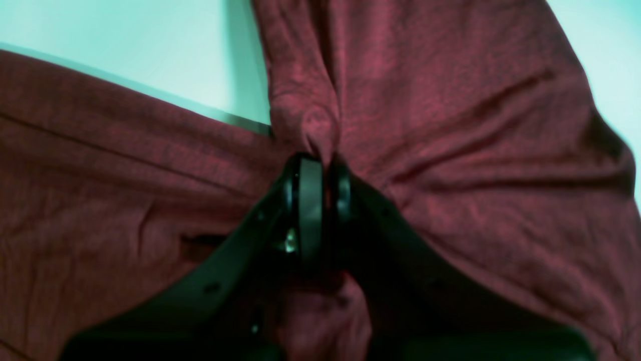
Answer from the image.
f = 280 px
> Does pixel x=233, y=98 lie beyond 8 centimetres of the camera? True or false?
True
> Tell me the distance from the viewpoint to pixel x=197, y=174. In centimeters, please. Roughly is fine. Number only.
12
> What is the depth value of pixel x=204, y=76 in centimeters? Roughly is fine. Number only.
14
> Distance, pixel x=197, y=174 to pixel x=204, y=76 in centimeters? Roughly is fine. Number only.
5
> What's the distance from my viewpoint to pixel x=108, y=52 in centimeters? Roughly is fine. Number only.
13
